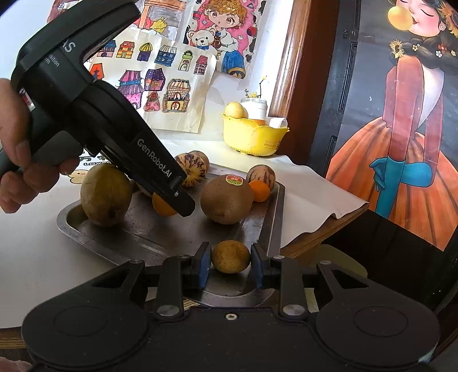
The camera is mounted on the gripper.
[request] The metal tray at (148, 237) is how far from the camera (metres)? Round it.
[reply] 0.19 m
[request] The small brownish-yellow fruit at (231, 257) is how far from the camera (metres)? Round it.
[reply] 0.13 m
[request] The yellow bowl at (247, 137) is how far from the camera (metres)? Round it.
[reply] 0.57 m
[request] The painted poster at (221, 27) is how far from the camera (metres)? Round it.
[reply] 0.51 m
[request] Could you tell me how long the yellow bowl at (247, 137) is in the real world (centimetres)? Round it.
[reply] 17 cm
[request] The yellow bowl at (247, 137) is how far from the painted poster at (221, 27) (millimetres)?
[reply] 379 mm
